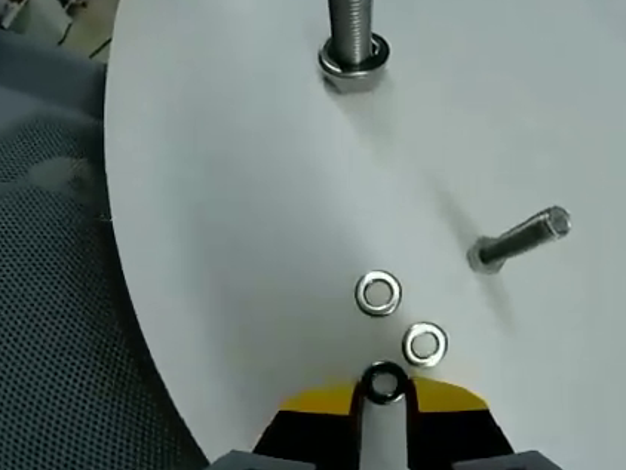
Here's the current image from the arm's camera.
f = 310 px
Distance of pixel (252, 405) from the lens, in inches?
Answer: 4.9
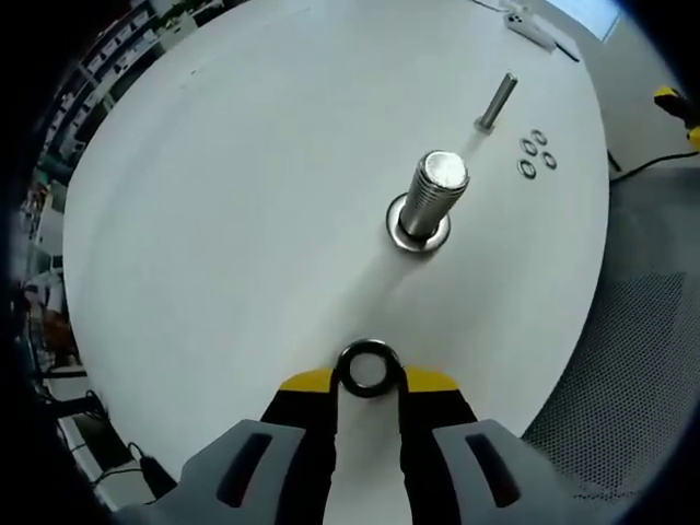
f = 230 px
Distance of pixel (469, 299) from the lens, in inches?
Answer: 5.2
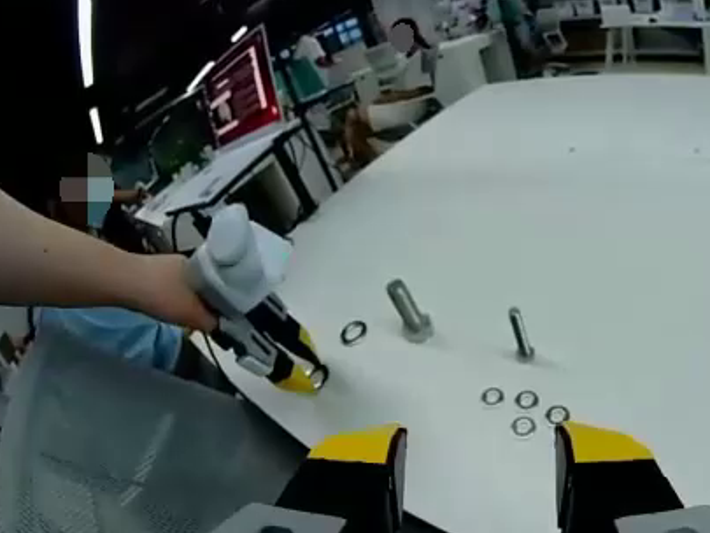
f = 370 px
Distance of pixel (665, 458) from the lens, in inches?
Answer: 6.3
